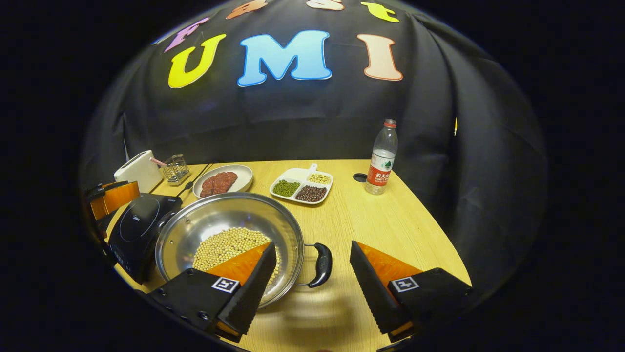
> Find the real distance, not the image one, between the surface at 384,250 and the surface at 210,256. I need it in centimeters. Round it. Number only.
33
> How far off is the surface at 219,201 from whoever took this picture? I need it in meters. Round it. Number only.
0.30
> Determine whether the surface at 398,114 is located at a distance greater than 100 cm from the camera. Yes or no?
No
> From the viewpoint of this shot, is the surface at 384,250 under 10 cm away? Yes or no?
No
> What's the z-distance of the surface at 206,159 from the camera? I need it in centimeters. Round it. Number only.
61
